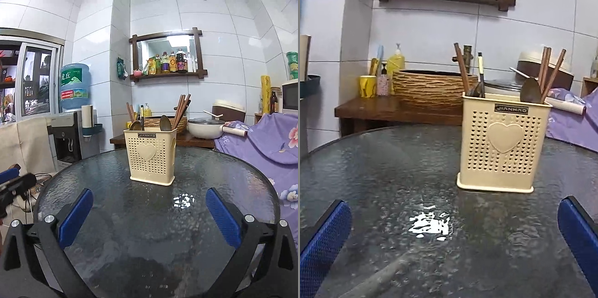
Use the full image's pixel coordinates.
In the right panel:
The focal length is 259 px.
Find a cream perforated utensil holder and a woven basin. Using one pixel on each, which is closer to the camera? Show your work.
Cream perforated utensil holder: at (504, 144), depth ≈ 40.5 cm
Woven basin: at (430, 93), depth ≈ 100.0 cm
Compare the depths: 40.5 < 100.0
Answer: cream perforated utensil holder
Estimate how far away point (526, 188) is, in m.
0.430
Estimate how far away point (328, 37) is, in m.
0.943
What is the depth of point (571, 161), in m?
0.600
